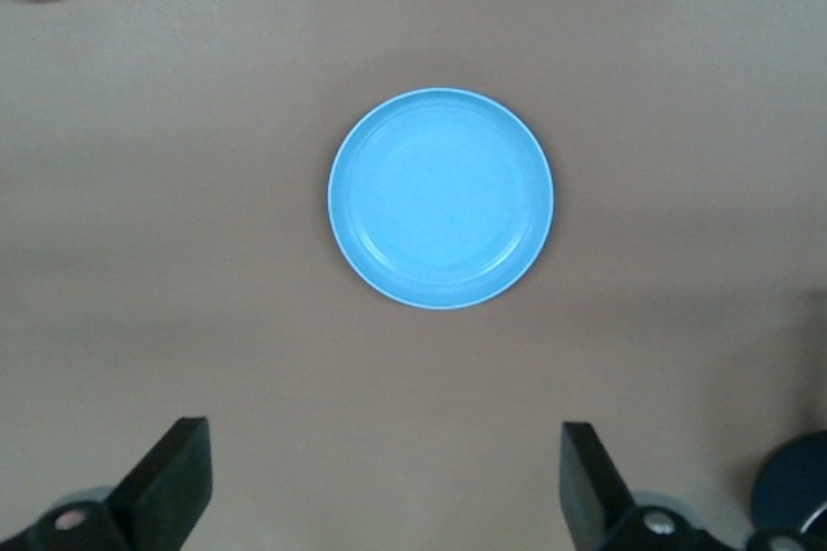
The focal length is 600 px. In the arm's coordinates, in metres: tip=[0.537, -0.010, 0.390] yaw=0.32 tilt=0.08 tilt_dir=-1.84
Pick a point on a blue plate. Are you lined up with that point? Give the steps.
Blue plate: at (442, 182)
Spot straight below the gripper: (433, 207)
Gap right in the picture: about 0.009 m
Gap up in the picture: about 0.023 m
Picture right, in the arm's axes = (cos(yaw), sin(yaw)) = (cos(0.32), sin(0.32)) = (0.949, 0.315)
Picture up, in the arm's axes = (-sin(yaw), cos(yaw)) = (-0.315, 0.949)
Move = gap right * picture right + gap up * picture up = 0.009 * (0.949, 0.315) + 0.023 * (-0.315, 0.949) = (0.001, 0.025) m
New position = tip + move = (0.537, -0.010) + (0.001, 0.025) = (0.538, 0.015) m
Distance to move = sqrt(0.001^2 + 0.025^2) = 0.025 m
Lined up (within 0.02 m)? 0.025 >= 0.02, so no
